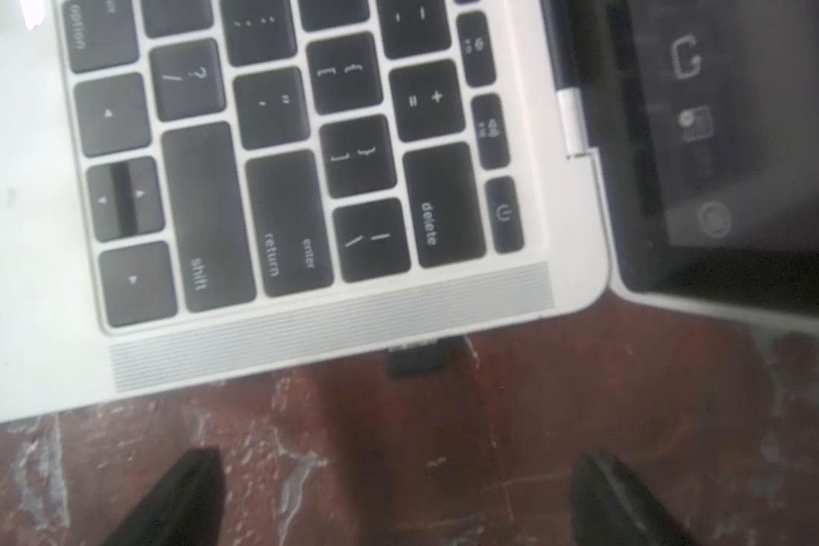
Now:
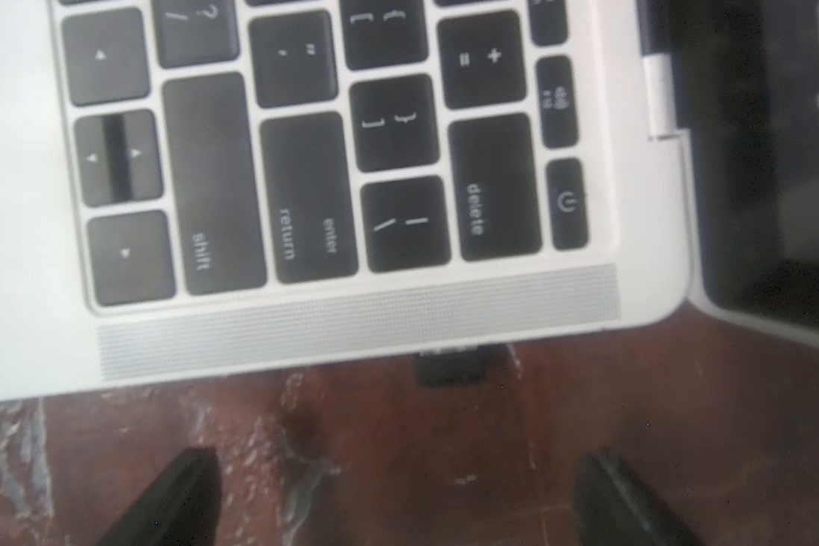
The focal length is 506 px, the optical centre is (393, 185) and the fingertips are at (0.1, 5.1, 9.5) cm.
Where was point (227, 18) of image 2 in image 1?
[215, 77]
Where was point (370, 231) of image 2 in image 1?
[342, 247]
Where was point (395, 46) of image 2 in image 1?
[355, 93]
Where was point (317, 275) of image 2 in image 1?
[298, 288]
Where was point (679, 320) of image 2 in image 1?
[603, 306]
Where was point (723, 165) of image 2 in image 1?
[634, 175]
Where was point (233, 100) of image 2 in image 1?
[222, 145]
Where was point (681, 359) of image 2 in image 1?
[612, 341]
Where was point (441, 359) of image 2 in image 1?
[408, 353]
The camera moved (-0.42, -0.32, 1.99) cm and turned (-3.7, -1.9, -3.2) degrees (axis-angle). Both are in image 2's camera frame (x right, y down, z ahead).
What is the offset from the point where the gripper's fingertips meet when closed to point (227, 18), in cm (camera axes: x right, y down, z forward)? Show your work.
In image 1: (215, 77)
Lens distortion: small, but non-square pixels can throw off triangulation
Depth by eye ~ 10.0 cm
Right of the camera ~ -3.3 cm
Down from the camera ~ -3.1 cm
Offset = (right, down, depth) - fingertips = (-3.3, -3.1, 10.0) - (0.1, 5.1, 9.5) = (-3.4, -8.2, 0.5) cm
Between the fingers? no
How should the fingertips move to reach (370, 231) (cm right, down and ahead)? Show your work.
In image 1: (342, 247)
Lens distortion: small
Corrected for the turn = (342, 247) rotated by (3.7, 1.9, 3.2) degrees = (357, 211)
Parallax in y = 211 - 231 = -20 px
Pixels from centre = 211 - 185 = 26 px
Depth = (focal length * move down - pixels from centre * move ahead) / parallax = (506 * (-0.32) - 26 * 1.99) / (-20) = (-161.92 - 51.74) / (-20) = -213.66 / (-20) = 10.7 cm
Right of the camera = (x - centre x) * depth / focal length = (370 - 393) * 10.7 / 506 = -0.5 cm
Down from the camera = (y - centre y) * depth / focal length = (231 - 185) * 10.7 / 506 = 1.0 cm
Offset = (right, down, depth) - fingertips = (-0.5, 1.0, 10.7) - (0.1, 5.1, 9.5) = (-0.6, -4.1, 1.2) cm
Between the fingers? no
